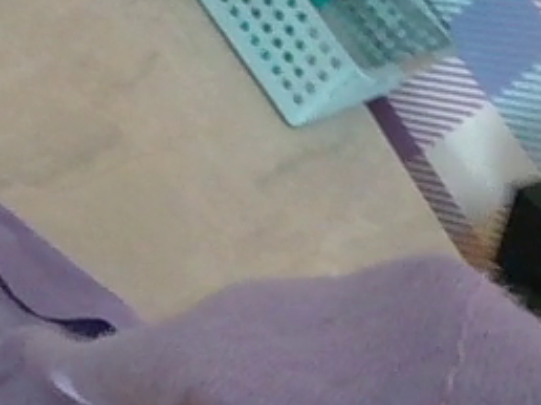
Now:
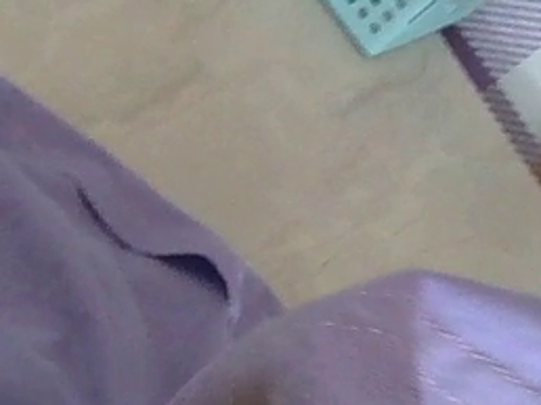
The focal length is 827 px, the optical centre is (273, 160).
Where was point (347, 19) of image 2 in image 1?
[271, 90]
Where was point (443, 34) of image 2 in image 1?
[368, 106]
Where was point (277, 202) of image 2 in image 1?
[189, 268]
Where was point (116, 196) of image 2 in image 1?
[20, 260]
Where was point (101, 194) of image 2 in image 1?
[5, 257]
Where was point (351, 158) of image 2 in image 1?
[268, 225]
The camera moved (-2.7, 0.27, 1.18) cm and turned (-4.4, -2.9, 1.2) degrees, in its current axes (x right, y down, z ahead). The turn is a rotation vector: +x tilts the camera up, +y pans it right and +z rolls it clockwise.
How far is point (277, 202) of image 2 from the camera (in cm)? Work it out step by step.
Same point in image 1: (189, 268)
Lens distortion: small
Without the rotation = (189, 268) rotated by (4.4, 2.9, -1.2) degrees = (233, 205)
Parallax in x = 233 − 277 = -44 px
Pixels from centre = 233 − 273 = -40 px
Depth = (focal length × move right − pixels from centre × move ahead) / parallax = (827 × (-2.7) − (-40) × 1.18) / (-44) = (-2232.9 − (-47.2)) / (-44) = -2185.7 / (-44) = 49.7 cm
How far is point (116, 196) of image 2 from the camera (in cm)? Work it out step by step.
Same point in image 1: (20, 260)
Lens distortion: small
Without the rotation = (20, 260) rotated by (4.4, 2.9, -1.2) degrees = (68, 200)
Parallax in x = 68 − 116 = -48 px
Pixels from centre = 68 − 273 = -205 px
Depth = (focal length × move right − pixels from centre × move ahead) / parallax = (827 × (-2.7) − (-205) × 1.18) / (-48) = (-2232.9 − (-241.9)) / (-48) = -1991 / (-48) = 41.5 cm
